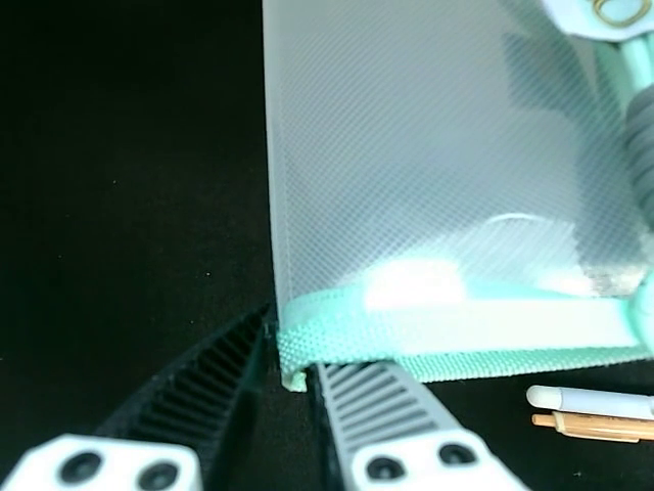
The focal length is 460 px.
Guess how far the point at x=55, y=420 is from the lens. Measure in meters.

0.260m

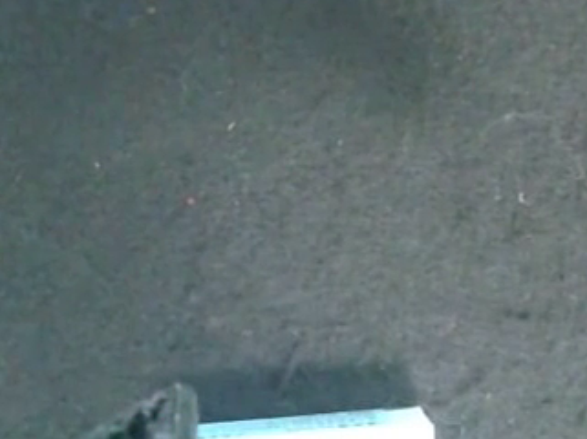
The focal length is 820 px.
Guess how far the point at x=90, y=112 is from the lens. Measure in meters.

0.193m

